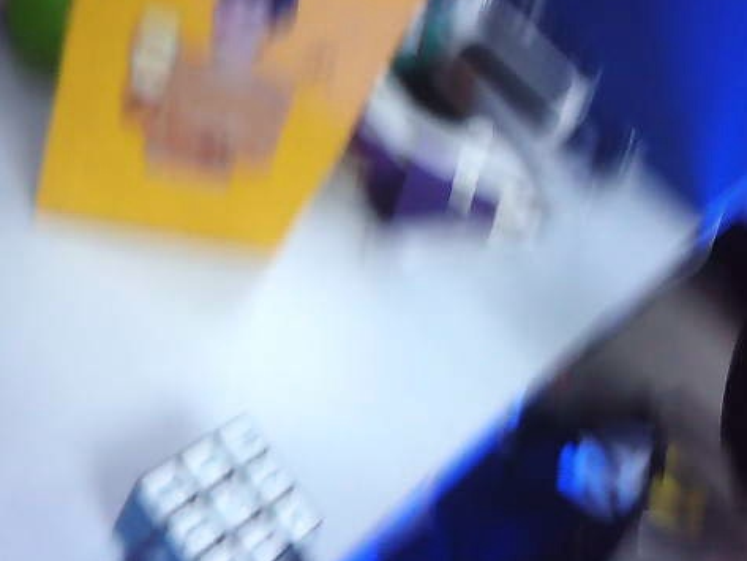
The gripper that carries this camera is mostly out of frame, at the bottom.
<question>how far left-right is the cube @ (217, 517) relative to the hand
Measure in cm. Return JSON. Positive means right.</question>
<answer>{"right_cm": -2.1}</answer>
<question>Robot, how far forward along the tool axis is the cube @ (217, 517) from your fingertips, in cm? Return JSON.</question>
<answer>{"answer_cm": 13.8}</answer>
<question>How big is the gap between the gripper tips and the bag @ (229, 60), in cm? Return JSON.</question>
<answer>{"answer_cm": 28.7}</answer>
